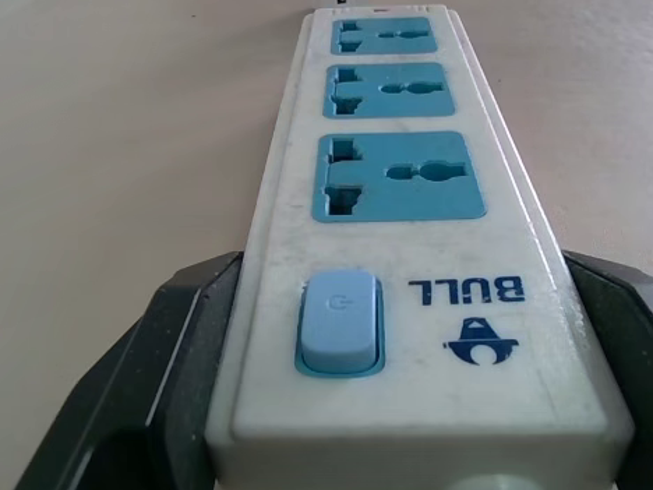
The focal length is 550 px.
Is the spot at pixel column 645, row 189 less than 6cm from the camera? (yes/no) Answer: No
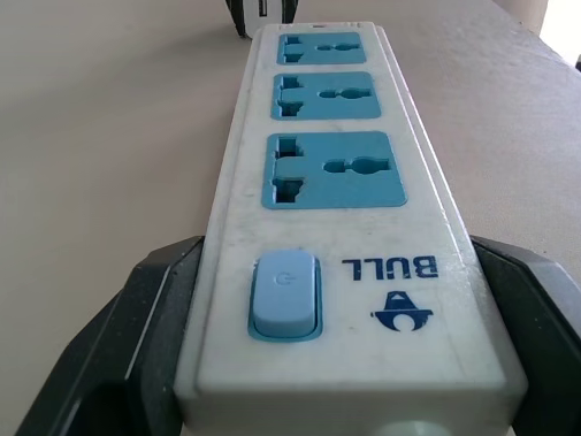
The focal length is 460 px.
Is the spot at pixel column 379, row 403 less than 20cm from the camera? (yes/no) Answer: Yes
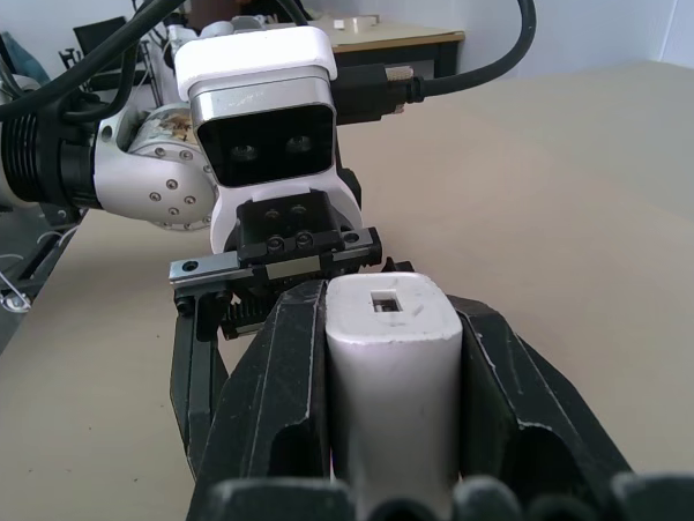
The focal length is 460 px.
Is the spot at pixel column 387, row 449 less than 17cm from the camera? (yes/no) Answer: Yes
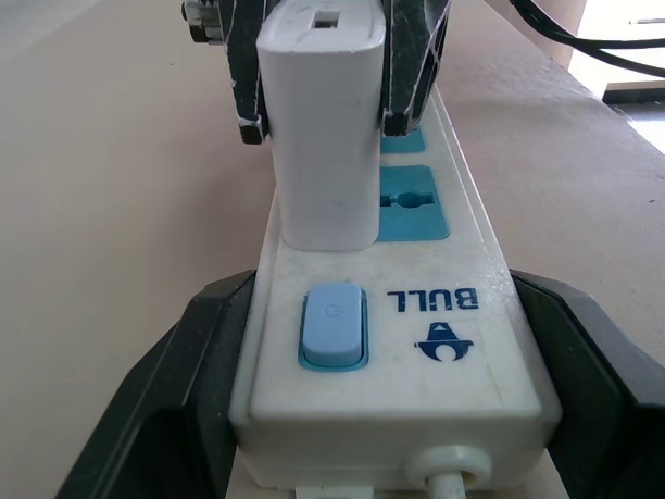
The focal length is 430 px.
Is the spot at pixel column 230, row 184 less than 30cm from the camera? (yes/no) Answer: Yes
